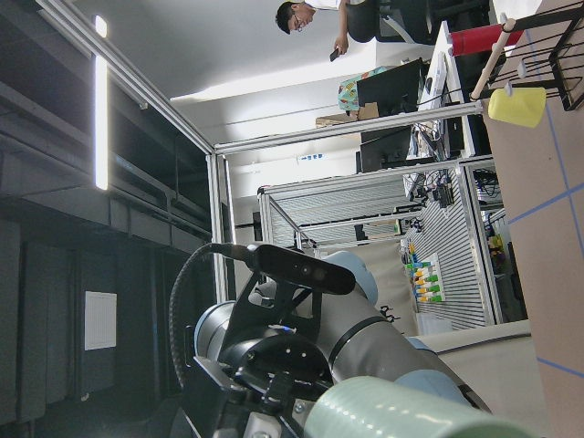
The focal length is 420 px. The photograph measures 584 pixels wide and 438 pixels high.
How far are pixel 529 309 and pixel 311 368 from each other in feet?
3.68

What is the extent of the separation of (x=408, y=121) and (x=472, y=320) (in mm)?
1073

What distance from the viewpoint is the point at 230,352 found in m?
0.34

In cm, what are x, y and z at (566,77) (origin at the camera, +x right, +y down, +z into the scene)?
(54.9, -28.2, 84.0)

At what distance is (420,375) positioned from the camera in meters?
0.41

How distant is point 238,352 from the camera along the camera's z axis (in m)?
0.32

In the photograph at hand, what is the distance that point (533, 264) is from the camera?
45.10 inches

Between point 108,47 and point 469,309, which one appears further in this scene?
point 469,309

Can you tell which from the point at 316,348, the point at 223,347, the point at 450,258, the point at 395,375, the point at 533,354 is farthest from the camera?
the point at 450,258

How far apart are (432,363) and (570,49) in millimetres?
727

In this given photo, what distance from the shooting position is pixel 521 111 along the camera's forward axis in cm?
79.5

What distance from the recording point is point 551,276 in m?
1.04

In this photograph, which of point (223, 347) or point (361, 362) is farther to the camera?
point (361, 362)

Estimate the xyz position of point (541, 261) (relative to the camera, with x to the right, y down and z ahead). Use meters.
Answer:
(0.647, 0.114, 1.090)

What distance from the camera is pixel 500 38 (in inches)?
27.72

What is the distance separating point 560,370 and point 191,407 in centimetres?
110.1

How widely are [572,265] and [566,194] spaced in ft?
0.52

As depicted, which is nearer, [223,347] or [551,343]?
[223,347]

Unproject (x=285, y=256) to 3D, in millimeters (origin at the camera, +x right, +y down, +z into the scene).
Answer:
(-6, 33, 353)

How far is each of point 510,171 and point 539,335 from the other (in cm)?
46.8

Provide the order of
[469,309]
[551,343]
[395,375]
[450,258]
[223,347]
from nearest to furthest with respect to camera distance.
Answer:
[223,347], [395,375], [551,343], [469,309], [450,258]

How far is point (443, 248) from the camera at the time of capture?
2357 mm

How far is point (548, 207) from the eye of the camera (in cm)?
100.5
